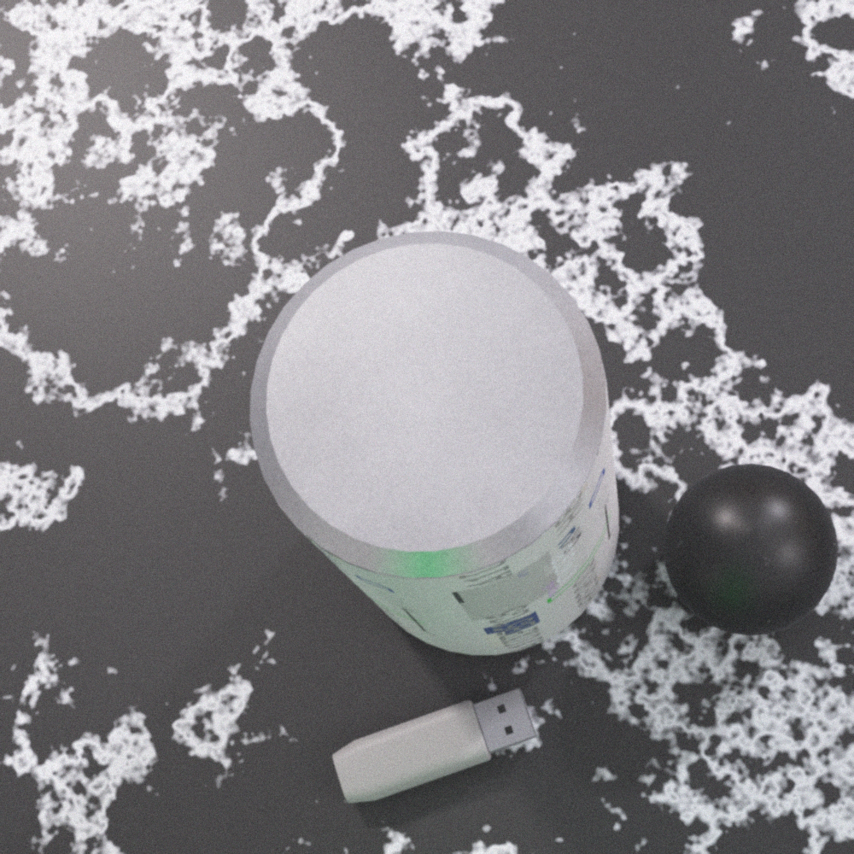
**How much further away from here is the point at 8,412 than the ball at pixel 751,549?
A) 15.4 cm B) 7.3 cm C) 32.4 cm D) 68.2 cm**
B)

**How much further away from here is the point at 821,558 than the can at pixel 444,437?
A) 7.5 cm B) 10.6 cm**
A)

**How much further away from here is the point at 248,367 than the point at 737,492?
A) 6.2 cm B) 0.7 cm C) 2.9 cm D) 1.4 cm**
A)

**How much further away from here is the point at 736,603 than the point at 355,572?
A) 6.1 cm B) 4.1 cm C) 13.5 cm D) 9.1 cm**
A)

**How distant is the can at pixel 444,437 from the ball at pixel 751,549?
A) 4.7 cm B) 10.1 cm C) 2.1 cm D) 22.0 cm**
B)

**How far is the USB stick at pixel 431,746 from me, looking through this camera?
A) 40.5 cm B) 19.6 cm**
A)

